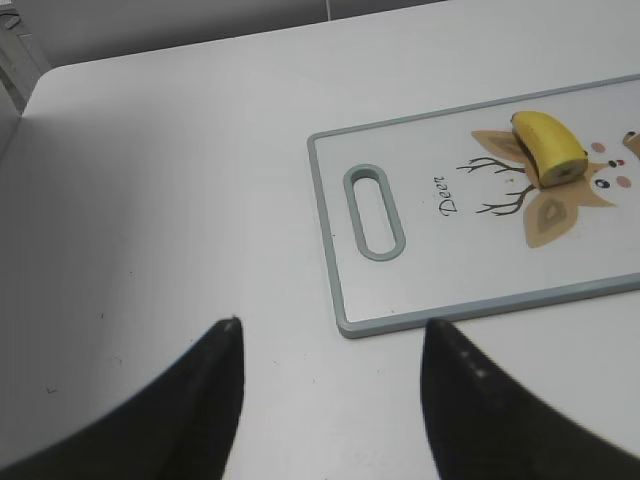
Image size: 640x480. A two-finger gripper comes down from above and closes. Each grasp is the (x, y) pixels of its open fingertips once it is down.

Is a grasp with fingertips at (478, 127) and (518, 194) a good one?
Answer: No

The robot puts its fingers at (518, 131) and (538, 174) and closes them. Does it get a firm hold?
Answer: No

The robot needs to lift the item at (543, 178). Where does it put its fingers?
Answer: [[488, 133], [595, 154]]

